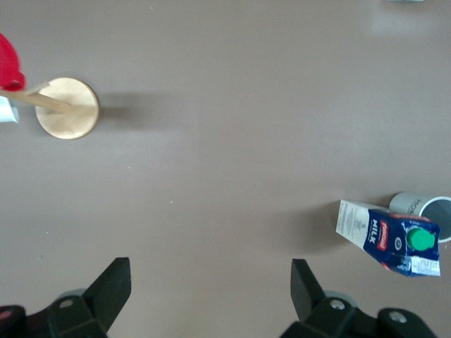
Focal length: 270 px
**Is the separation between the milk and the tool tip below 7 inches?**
no

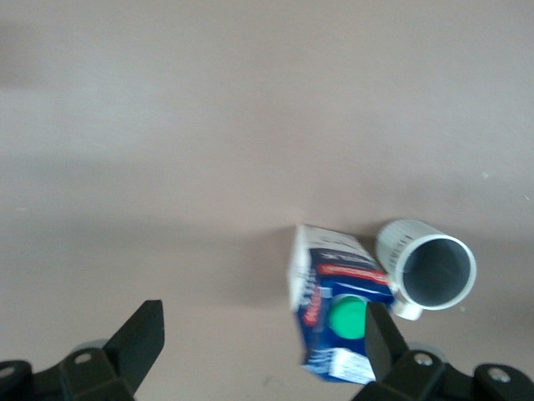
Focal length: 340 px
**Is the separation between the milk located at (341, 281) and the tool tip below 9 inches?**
yes

